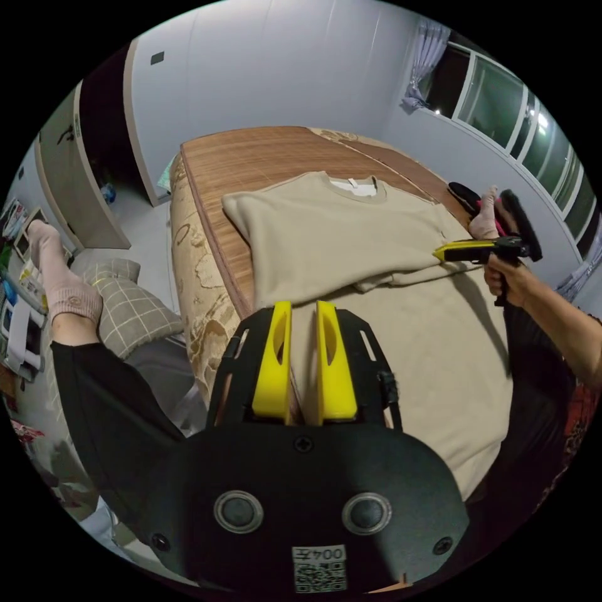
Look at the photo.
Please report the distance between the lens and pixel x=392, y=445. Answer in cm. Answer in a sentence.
Pixel x=392, y=445 sits 4.4 centimeters from the camera.
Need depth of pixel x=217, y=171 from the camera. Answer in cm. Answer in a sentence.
Relative to the camera, pixel x=217, y=171 sits at a depth of 38.1 centimeters.
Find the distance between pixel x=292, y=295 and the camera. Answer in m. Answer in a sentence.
Pixel x=292, y=295 has a depth from the camera of 0.198 meters.
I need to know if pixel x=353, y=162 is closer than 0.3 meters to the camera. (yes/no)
no
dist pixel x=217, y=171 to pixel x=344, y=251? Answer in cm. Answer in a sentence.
In the real scene, pixel x=217, y=171 and pixel x=344, y=251 are separated by 45.5 centimeters, point to point.
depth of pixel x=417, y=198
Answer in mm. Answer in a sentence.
The distance from the camera to pixel x=417, y=198 is 464 millimeters.
